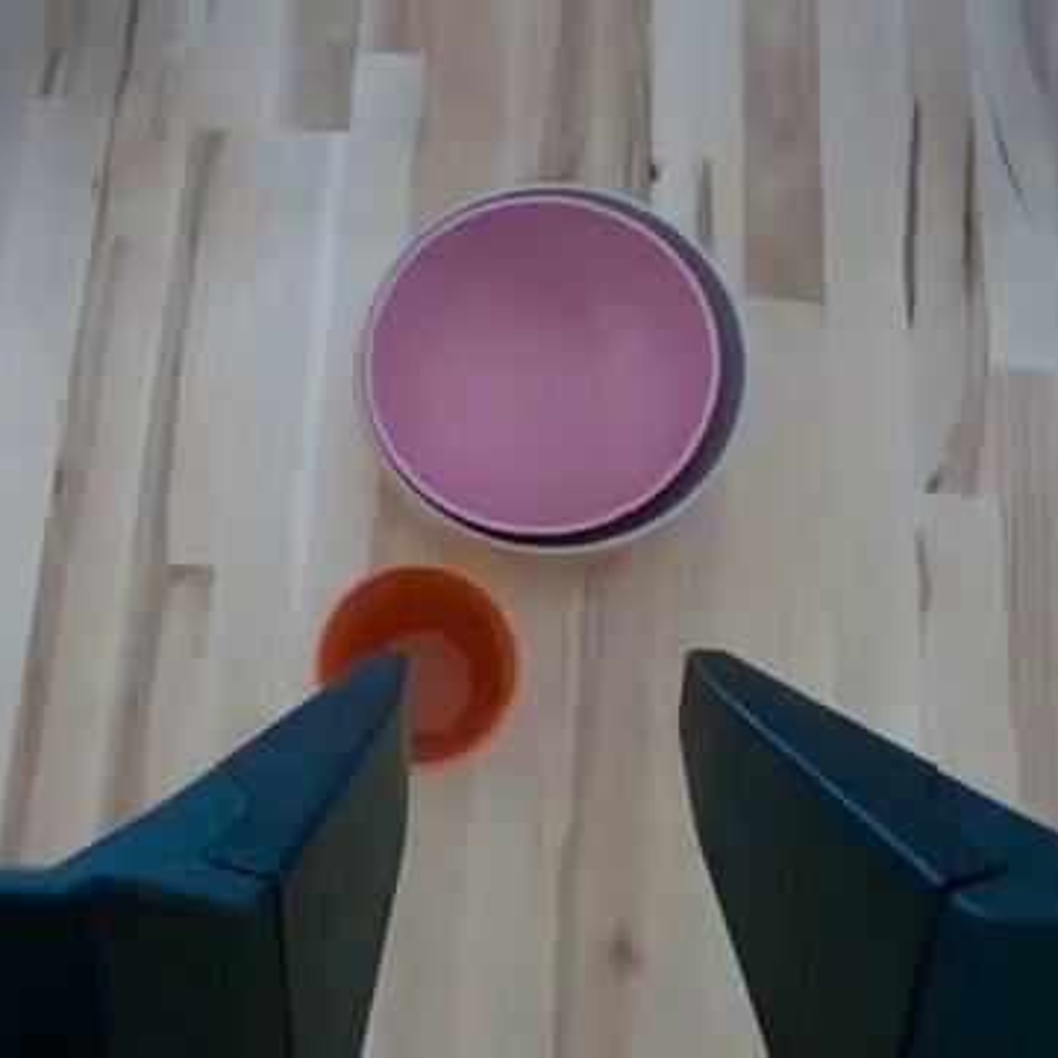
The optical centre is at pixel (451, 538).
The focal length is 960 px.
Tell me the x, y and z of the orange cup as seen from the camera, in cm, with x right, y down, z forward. (-1.3, 3.1, 40.4)
